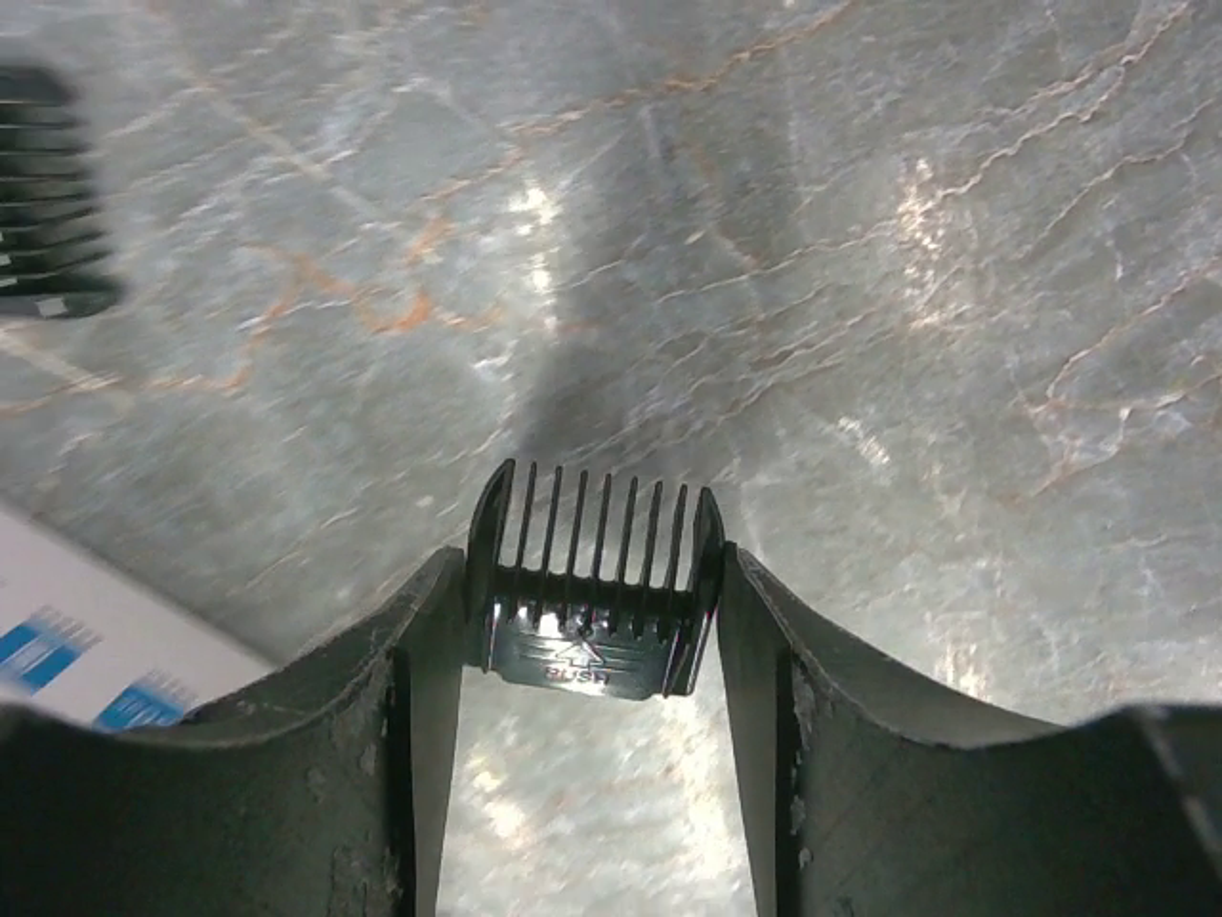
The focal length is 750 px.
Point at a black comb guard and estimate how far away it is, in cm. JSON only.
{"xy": [617, 635], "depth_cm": 14.1}
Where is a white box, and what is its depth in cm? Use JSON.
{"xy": [100, 654], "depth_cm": 18.3}
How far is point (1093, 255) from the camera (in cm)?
13.2
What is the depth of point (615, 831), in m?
0.220
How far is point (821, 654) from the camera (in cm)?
9.2
